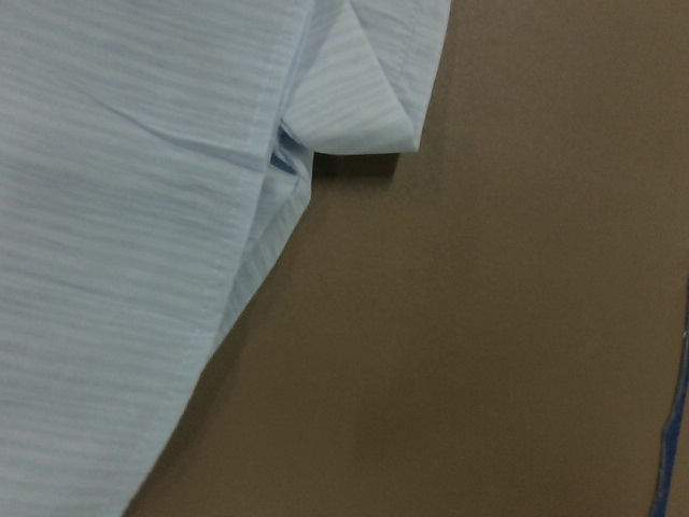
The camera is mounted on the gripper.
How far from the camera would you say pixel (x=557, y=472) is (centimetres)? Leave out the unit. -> 20.5
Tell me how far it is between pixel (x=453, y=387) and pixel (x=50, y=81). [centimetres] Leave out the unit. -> 18.1
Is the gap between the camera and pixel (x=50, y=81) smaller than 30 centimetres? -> yes
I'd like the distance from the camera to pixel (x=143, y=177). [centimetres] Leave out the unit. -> 17.0
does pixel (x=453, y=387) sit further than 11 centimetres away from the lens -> yes
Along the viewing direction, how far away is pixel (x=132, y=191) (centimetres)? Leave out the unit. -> 16.9
